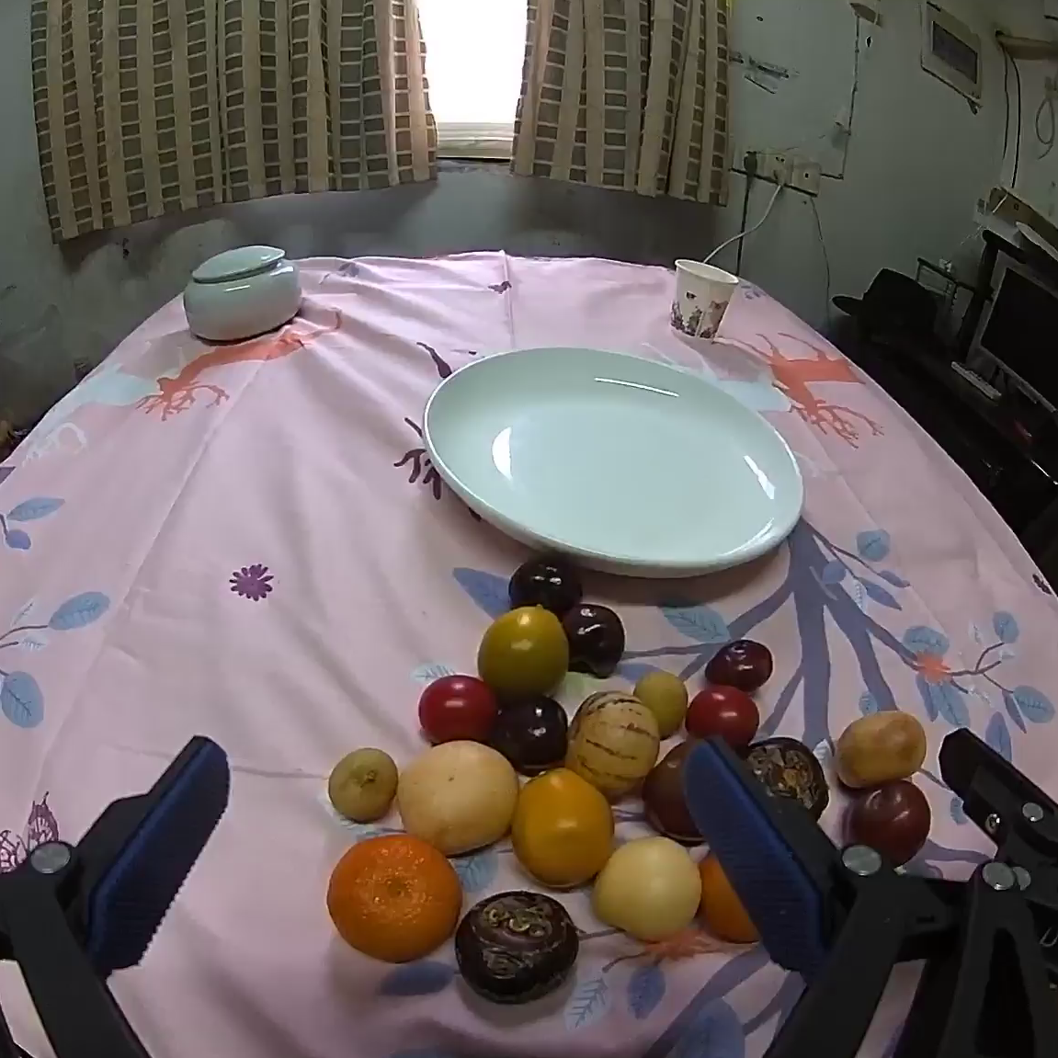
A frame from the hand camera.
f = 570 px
Width of the pale yellow round fruit near (456, 793) please.
=> 4.4cm
What's the depth to the white plate?
=> 36.8cm
Distance from camera: which is greater, the white jar or the pale yellow round fruit near (456, 793)?
=> the white jar
